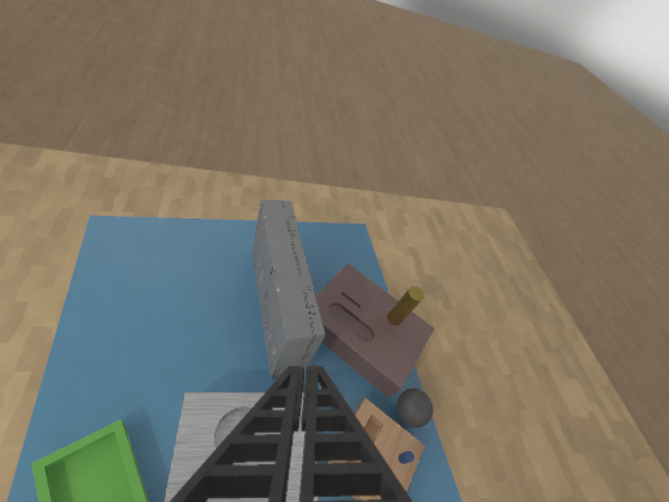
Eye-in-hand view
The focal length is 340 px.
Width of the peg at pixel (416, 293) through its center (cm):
1.7 cm
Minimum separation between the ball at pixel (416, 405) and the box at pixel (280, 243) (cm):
9.9 cm
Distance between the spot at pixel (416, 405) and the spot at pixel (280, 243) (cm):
20.4 cm
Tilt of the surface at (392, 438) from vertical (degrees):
90 degrees
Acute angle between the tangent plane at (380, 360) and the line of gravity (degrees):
89 degrees
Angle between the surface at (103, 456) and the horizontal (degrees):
0 degrees
